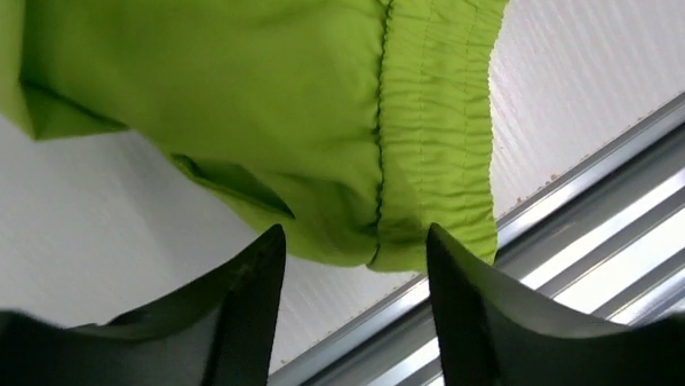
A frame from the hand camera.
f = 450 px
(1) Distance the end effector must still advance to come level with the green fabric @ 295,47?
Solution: 4.8 cm
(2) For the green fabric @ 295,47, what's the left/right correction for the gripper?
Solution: left: 1.9 cm
